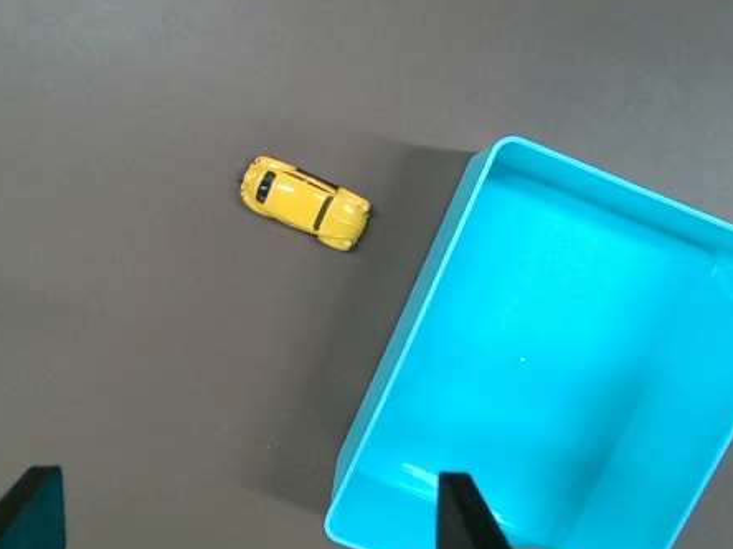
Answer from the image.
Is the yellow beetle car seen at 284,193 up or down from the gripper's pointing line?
up
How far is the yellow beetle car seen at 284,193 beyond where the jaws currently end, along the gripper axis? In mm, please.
354mm
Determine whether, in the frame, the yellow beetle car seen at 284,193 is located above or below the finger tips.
above
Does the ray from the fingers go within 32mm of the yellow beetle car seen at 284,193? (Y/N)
N
